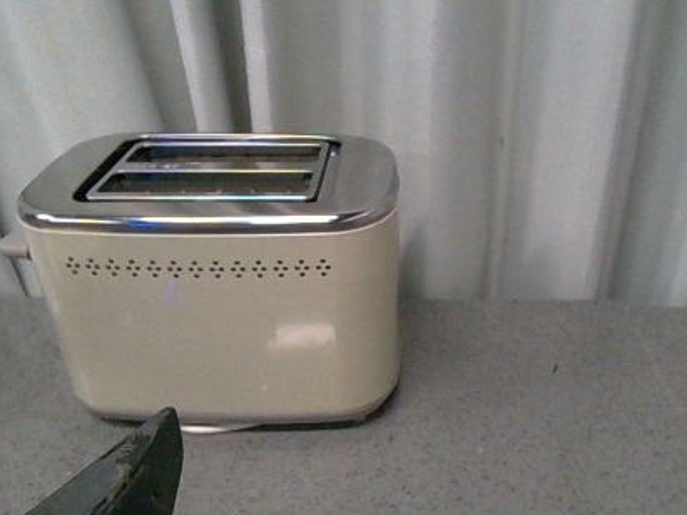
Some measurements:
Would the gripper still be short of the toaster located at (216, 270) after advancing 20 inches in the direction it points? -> No.
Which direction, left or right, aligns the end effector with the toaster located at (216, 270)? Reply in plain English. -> With the gripper as reference, the toaster located at (216, 270) sits to the left.
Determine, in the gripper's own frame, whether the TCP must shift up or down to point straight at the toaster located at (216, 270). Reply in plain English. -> For pointing at the toaster located at (216, 270), the required vertical shift in the gripper's own frame is down.
